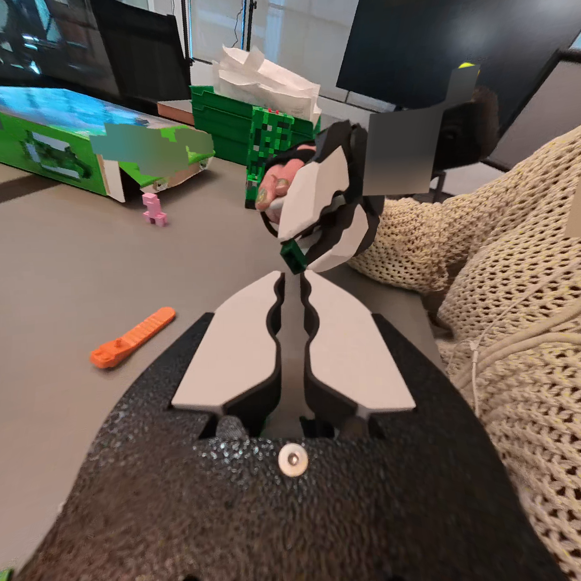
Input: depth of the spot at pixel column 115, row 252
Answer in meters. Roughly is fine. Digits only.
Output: 0.29
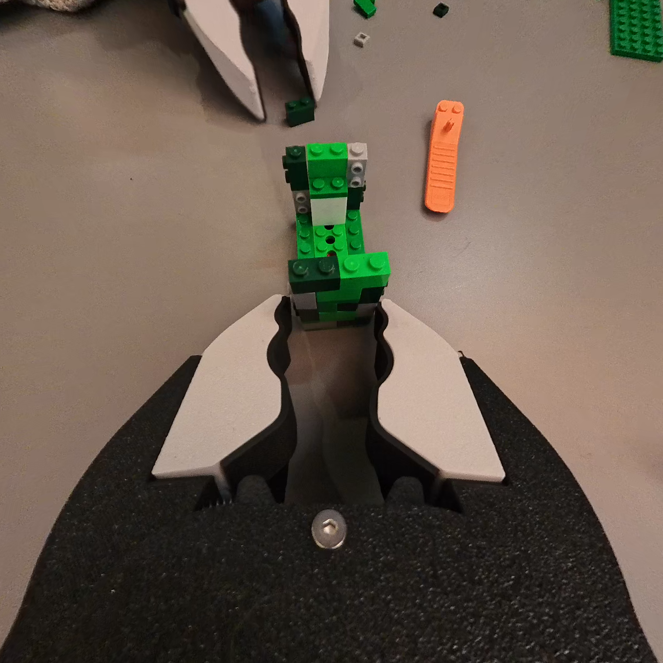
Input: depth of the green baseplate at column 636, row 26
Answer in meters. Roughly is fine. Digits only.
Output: 0.20
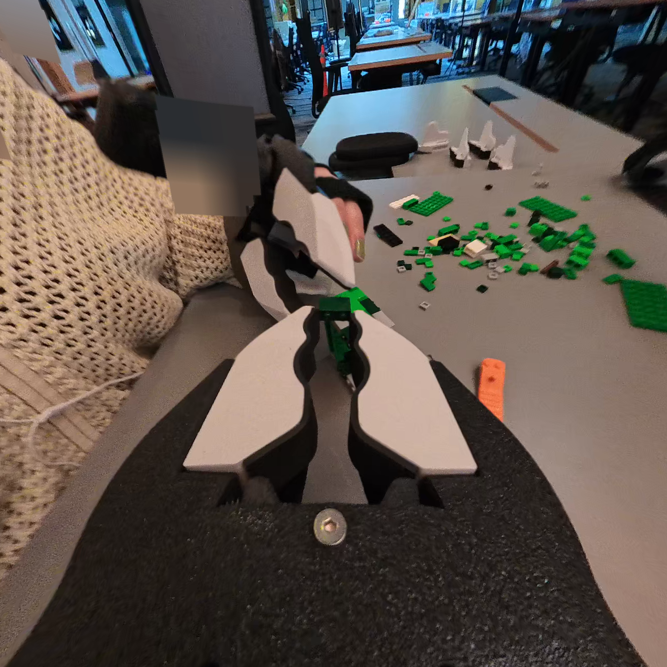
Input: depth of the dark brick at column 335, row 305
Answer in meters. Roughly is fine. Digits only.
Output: 0.14
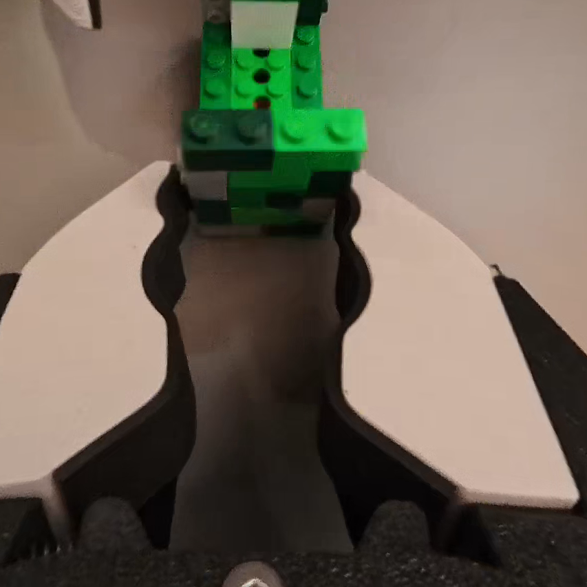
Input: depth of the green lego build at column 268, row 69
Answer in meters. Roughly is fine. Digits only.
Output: 0.13
